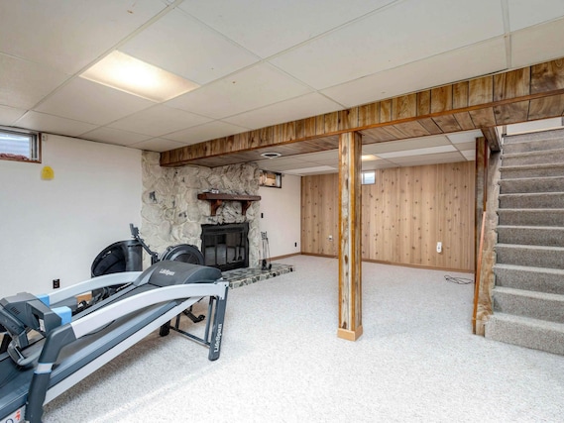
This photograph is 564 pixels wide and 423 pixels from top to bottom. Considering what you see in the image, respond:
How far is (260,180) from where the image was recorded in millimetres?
6610

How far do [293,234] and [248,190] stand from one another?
220cm

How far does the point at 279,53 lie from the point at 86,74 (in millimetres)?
1339

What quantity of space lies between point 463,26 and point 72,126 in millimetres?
3698

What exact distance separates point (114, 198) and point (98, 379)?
8.89 feet

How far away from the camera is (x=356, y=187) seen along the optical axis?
2.76 metres

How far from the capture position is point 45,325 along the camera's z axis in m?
1.73

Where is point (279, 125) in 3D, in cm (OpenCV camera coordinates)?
(-3, -92, 319)

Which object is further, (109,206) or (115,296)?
(109,206)

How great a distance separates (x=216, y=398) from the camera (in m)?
1.95

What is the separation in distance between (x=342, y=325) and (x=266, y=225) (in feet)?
13.9

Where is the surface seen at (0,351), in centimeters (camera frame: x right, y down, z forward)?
(-202, 101, 222)

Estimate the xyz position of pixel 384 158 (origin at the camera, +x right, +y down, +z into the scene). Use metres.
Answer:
(1.83, -0.94, 5.25)

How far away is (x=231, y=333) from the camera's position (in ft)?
9.61

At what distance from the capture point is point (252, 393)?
1.98 m

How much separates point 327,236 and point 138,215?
4.41 m

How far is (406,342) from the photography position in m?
2.66

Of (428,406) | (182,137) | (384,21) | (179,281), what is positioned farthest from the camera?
(182,137)

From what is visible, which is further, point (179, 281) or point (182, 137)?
point (182, 137)

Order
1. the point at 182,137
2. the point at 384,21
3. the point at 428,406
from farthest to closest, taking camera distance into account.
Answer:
the point at 182,137, the point at 428,406, the point at 384,21

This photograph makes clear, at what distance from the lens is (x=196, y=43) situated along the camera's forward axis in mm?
1664

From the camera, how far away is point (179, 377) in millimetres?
2195

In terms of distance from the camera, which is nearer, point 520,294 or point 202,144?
point 520,294
